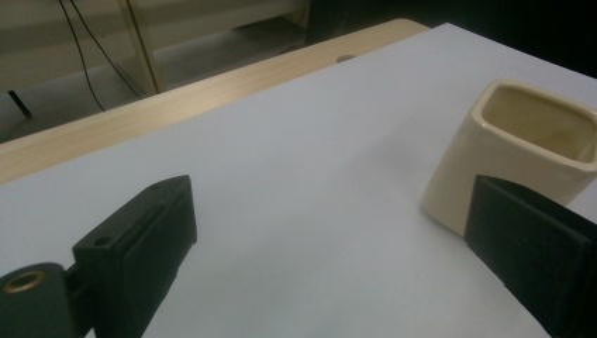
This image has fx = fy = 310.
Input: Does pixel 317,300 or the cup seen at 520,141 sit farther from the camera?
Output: Pixel 317,300.
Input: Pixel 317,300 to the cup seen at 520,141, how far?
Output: 6.7 in.
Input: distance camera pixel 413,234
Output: 10.4 in.
